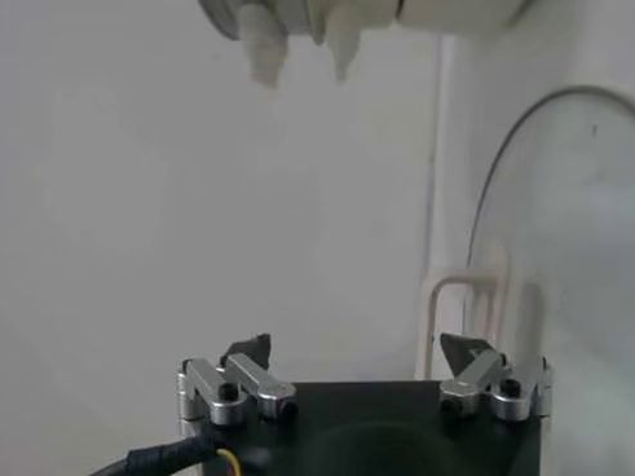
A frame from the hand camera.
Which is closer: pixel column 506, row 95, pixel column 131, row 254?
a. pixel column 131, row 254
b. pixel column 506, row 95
b. pixel column 506, row 95
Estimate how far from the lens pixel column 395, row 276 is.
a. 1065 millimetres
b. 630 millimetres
b. 630 millimetres
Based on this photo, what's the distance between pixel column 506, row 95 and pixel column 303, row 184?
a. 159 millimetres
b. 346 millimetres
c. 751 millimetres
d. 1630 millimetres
b. 346 millimetres
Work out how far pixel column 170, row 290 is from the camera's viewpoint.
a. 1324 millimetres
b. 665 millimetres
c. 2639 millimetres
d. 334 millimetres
b. 665 millimetres
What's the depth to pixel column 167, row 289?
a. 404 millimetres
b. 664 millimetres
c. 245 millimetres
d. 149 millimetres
b. 664 millimetres
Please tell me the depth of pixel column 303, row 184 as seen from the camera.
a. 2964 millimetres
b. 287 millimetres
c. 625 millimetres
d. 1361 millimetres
c. 625 millimetres
